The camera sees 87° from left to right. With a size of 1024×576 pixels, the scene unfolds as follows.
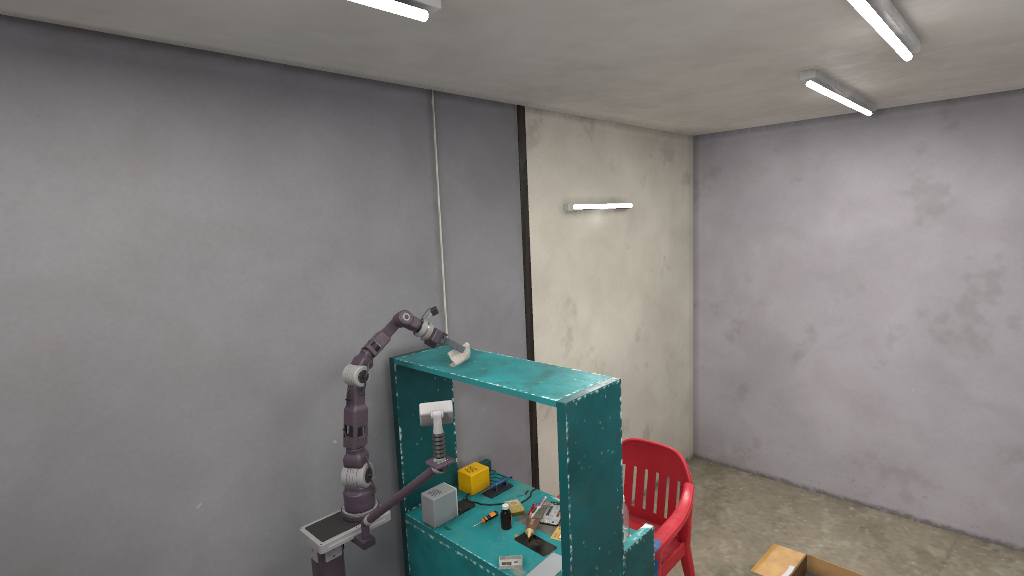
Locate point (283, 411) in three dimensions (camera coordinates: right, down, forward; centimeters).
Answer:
(-79.5, 43.0, 187.2)

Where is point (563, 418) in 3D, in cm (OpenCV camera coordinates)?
(14.9, 37.8, 155.8)

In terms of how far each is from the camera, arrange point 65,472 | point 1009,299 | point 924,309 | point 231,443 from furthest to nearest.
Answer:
point 924,309 → point 1009,299 → point 231,443 → point 65,472

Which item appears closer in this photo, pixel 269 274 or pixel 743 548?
pixel 269 274

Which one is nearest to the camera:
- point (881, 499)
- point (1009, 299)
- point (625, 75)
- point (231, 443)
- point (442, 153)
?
point (231, 443)

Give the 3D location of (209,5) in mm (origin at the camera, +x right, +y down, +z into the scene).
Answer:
(-738, -689, 1312)

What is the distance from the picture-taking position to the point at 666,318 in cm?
384.2

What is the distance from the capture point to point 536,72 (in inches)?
80.65

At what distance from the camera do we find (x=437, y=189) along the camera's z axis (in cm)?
229.1

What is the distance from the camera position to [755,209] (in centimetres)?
373.5

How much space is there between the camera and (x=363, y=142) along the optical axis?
203.4 cm

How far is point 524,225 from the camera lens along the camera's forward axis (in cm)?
270.0

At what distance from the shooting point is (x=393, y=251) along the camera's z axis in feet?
7.082

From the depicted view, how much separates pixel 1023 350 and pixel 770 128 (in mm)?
1872

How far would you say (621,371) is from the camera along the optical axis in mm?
3448

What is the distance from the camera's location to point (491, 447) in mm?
2629

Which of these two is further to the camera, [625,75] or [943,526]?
[943,526]

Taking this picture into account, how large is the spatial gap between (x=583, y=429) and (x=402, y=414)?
878 mm

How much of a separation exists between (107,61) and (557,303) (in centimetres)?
211.6

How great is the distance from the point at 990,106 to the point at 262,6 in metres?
3.506

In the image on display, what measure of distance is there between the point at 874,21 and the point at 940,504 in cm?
310.4

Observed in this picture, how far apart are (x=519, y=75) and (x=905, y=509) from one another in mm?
3496

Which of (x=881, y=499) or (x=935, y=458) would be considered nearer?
(x=935, y=458)
